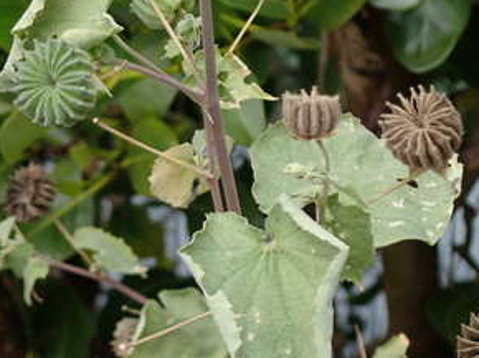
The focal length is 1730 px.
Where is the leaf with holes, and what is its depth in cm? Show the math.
Position in the image: (357, 180)
Endpoints: (251, 149), (451, 208)
Size in pixels = sqrt((451 - 251)^2 + (208 - 149)^2) = 209 px
Physical size ≈ 4.7 cm
Distance = focal length * physical size / size in pixels = 1730 * 4.7 / 209 = 38.9 cm
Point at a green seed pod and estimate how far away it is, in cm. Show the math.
Position in the image: (55, 84)
Endpoints: (50, 40), (61, 124)
Size in pixels = sqrt((61 - 50)^2 + (124 - 40)^2) = 85 px
Physical size ≈ 1.7 cm
Distance = focal length * physical size / size in pixels = 1730 * 1.7 / 85 = 34.6 cm
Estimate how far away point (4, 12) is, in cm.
46.5
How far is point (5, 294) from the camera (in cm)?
60.1
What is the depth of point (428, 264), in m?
0.607
